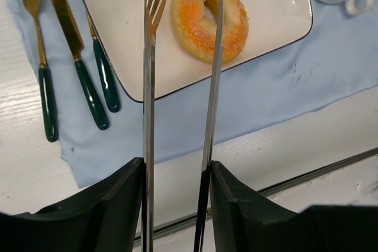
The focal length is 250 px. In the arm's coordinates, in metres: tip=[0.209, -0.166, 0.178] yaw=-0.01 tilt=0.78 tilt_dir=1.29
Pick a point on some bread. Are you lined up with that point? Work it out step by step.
Bread: at (208, 18)
Spot straight below the gripper: (147, 131)
Offset right in the image ~ 0.062 m
Offset up in the image ~ 0.124 m
Image right, in the arm's axes = (cos(yaw), sin(yaw)) = (cos(-0.01), sin(-0.01)) = (1.000, -0.010)
Image up, in the arm's axes = (-sin(yaw), cos(yaw)) = (0.010, 1.000)
Move = offset right * image right + offset up * image up = 0.062 * (1.000, -0.010) + 0.124 * (0.010, 1.000) = (0.063, 0.123) m
Goal = tip + move = (0.209, -0.166) + (0.063, 0.123) = (0.272, -0.043) m
Distance to move = sqrt(0.063**2 + 0.123**2) = 0.138 m
Lined up (within 0.02 m)? 0.138 >= 0.02, so no
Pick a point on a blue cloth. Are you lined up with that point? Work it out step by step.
Blue cloth: at (269, 89)
Spot straight below the gripper: (147, 131)
Offset right in the image ~ 0.161 m
Offset up in the image ~ 0.053 m
Image right, in the arm's axes = (cos(yaw), sin(yaw)) = (cos(-0.01), sin(-0.01)) = (1.000, -0.010)
Image up, in the arm's axes = (-sin(yaw), cos(yaw)) = (0.010, 1.000)
Move = offset right * image right + offset up * image up = 0.161 * (1.000, -0.010) + 0.053 * (0.010, 1.000) = (0.162, 0.051) m
Goal = tip + move = (0.209, -0.166) + (0.162, 0.051) = (0.371, -0.115) m
Distance to move = sqrt(0.162**2 + 0.051**2) = 0.170 m
Lined up (within 0.02 m)? 0.170 >= 0.02, so no
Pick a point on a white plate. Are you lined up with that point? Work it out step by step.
White plate: at (282, 18)
Spot straight below the gripper: (147, 131)
Offset right in the image ~ 0.164 m
Offset up in the image ~ 0.138 m
Image right, in the arm's axes = (cos(yaw), sin(yaw)) = (cos(-0.01), sin(-0.01)) = (1.000, -0.010)
Image up, in the arm's axes = (-sin(yaw), cos(yaw)) = (0.010, 1.000)
Move = offset right * image right + offset up * image up = 0.164 * (1.000, -0.010) + 0.138 * (0.010, 1.000) = (0.165, 0.136) m
Goal = tip + move = (0.209, -0.166) + (0.165, 0.136) = (0.374, -0.030) m
Distance to move = sqrt(0.165**2 + 0.136**2) = 0.214 m
Lined up (within 0.02 m)? 0.214 >= 0.02, so no
